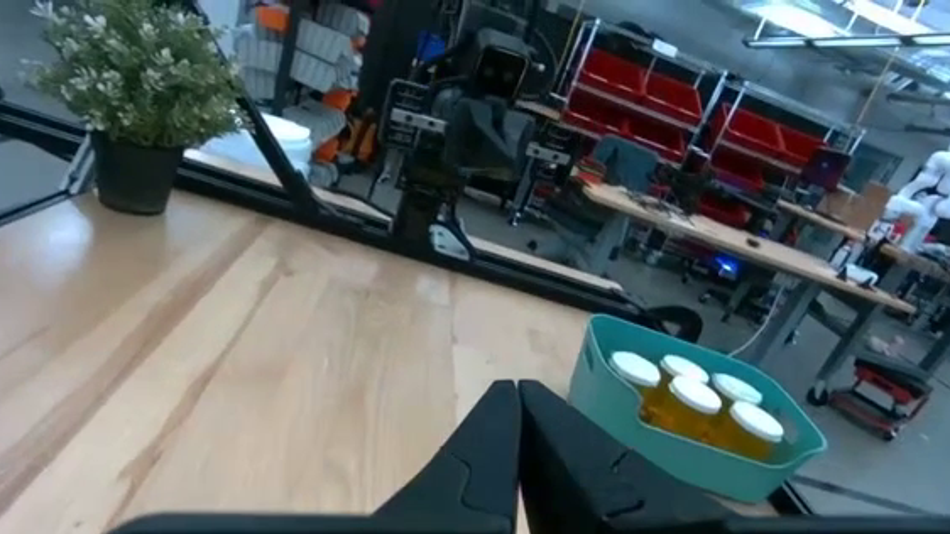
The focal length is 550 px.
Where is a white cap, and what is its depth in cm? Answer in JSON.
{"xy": [633, 364], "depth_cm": 48.9}
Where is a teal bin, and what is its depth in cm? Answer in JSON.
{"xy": [734, 475], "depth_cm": 44.8}
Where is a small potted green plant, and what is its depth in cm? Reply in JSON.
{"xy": [141, 76], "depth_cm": 48.7}
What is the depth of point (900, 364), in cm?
317.1
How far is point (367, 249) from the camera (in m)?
0.717
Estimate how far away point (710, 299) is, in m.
4.344
